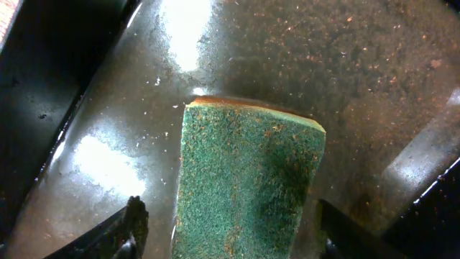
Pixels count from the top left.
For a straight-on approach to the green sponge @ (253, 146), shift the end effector 1.0 centimeters right and 2.4 centimeters up.
